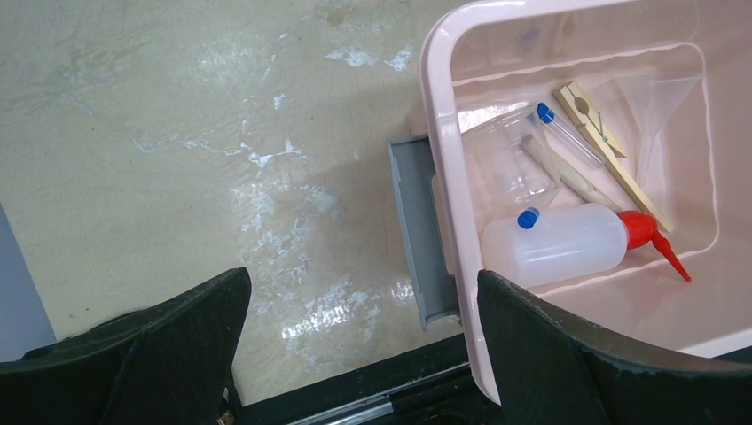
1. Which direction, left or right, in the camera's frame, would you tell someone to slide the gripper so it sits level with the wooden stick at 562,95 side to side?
right
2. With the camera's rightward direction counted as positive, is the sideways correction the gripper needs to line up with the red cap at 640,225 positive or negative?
positive
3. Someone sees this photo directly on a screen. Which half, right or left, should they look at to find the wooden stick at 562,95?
right
